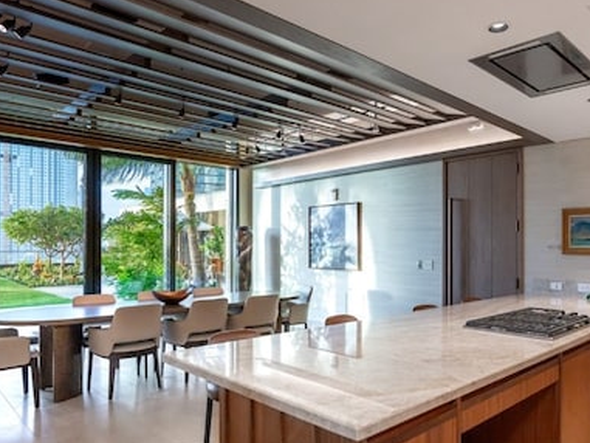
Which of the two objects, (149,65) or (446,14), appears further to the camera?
(149,65)

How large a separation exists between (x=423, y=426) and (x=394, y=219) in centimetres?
473

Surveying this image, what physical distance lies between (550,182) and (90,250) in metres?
6.03

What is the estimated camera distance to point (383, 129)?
18.6 feet

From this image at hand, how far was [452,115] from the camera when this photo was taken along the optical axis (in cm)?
490

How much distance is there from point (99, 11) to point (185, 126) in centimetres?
280

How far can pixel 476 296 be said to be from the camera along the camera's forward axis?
4.94 m

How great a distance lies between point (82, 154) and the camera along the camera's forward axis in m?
7.02

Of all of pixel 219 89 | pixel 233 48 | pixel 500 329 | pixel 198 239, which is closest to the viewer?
pixel 500 329

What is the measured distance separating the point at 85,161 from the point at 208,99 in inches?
124

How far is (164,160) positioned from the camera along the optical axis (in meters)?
7.58

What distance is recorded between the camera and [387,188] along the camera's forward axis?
6.06 metres

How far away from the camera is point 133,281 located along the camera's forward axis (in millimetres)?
7272

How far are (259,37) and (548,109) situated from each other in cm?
224

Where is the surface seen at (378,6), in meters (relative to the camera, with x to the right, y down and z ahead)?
(0.41, -1.00, 2.20)

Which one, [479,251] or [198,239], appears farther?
[198,239]

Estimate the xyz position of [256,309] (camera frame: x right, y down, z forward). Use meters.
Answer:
(-0.39, 0.97, 5.06)

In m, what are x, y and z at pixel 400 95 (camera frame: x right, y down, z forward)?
(0.98, -1.15, 4.19)

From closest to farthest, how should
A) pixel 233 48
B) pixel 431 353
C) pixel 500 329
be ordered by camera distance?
pixel 431 353 → pixel 500 329 → pixel 233 48

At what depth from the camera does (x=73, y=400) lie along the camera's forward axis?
14.1ft

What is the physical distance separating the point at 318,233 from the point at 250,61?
12.4 feet

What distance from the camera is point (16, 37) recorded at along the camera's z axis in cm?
355

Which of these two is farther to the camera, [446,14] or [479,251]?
[479,251]
